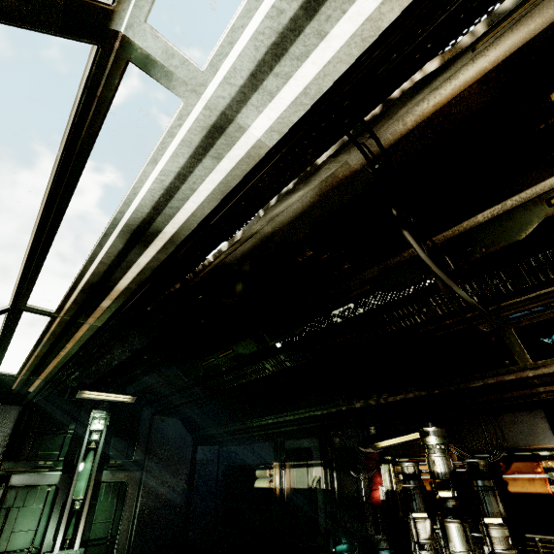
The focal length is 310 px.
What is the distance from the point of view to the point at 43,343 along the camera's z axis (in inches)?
190

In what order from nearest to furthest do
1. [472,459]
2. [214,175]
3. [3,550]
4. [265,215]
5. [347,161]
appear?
[214,175], [347,161], [265,215], [472,459], [3,550]

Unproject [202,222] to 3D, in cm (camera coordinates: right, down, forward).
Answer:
(-60, -44, 256)

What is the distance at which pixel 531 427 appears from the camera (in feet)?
16.9

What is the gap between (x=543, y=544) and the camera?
4539 mm

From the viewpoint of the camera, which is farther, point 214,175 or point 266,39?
point 214,175

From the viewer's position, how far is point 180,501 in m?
10.2

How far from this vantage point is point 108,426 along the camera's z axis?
388 inches

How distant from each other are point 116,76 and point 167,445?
11712 millimetres

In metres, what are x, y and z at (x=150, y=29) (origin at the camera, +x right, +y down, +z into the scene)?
(-0.57, -1.13, 1.48)

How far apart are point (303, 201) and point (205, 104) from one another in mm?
1635

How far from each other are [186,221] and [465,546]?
5663 mm

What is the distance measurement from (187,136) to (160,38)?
1.61 feet

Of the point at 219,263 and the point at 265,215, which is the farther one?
the point at 219,263

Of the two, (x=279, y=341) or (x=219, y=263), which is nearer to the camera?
(x=219, y=263)

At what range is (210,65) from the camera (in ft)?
5.25

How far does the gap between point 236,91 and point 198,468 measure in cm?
1245

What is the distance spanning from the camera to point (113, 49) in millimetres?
1552

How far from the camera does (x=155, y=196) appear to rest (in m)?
2.33

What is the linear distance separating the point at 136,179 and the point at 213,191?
52cm

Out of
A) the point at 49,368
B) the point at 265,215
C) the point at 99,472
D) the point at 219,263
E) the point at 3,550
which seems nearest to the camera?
the point at 265,215

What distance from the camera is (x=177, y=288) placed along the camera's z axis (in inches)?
170

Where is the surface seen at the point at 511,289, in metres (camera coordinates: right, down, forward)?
(2.89, 0.16, 3.70)
